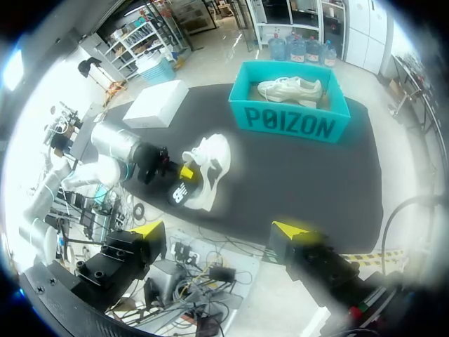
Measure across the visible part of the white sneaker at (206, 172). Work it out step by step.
Actual size ~ 25.1 cm
Opposite edges: (205, 138), (208, 211)
Size in the image = sqrt((208 - 205)**2 + (211 - 138)**2) = 73 px
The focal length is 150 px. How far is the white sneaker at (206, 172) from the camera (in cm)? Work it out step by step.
Distance from the camera = focal length * actual size / size in the image = 150 * 25.1 / 73 = 51.6 cm
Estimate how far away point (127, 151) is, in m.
0.381
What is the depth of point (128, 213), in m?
1.590
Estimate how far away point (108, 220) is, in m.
1.523
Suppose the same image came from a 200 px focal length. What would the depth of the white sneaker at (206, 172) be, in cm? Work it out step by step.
Distance from the camera = focal length * actual size / size in the image = 200 * 25.1 / 73 = 68.8 cm
